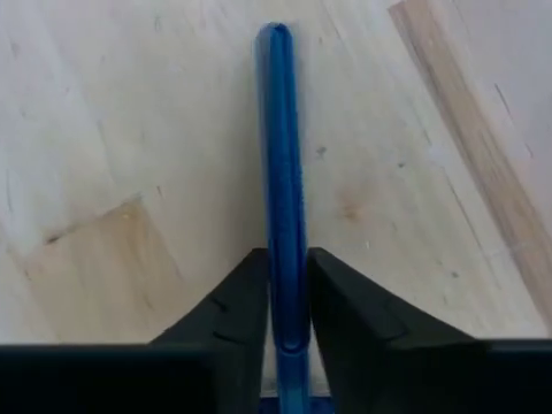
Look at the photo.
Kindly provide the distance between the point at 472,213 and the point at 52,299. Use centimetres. ~12.5 cm
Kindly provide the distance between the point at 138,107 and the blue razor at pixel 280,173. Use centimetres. ~4.6 cm
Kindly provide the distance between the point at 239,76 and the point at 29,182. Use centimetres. ~7.0 cm
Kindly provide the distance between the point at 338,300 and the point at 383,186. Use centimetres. ~4.1 cm
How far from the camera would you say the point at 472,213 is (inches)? ~4.1 in
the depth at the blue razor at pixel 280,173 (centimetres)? ~9.6 cm
